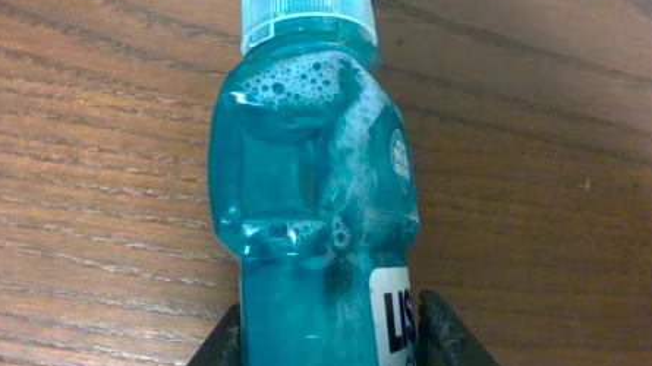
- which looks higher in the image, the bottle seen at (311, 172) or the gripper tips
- The bottle seen at (311, 172).
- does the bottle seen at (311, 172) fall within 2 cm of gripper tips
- No.
